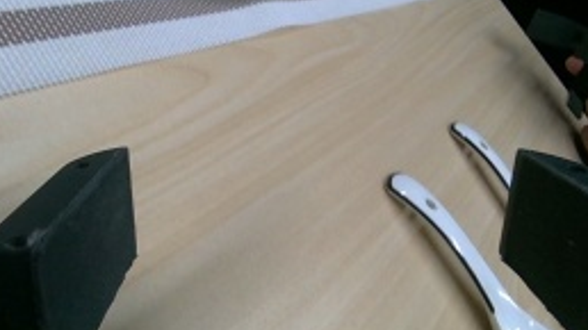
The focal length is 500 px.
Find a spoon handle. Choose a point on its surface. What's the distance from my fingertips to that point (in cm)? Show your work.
Where the fingertips would meet: pixel (318, 176), depth ≈ 11.4 cm
Spoon handle: pixel (404, 187), depth ≈ 21.7 cm
Forward = object depth - fingertip depth = 21.7 - 11.4 = 10.3 cm
Right of the fingertips ≈ 4.7 cm
Down from the fingertips ≈ 1.2 cm
Straight-line distance = √(forward² + right² + down²) = √(10.3² + 4.7² + 1.2²) = 11.4 cm
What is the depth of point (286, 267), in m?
0.16
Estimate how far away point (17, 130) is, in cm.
12.8
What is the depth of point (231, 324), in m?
0.14
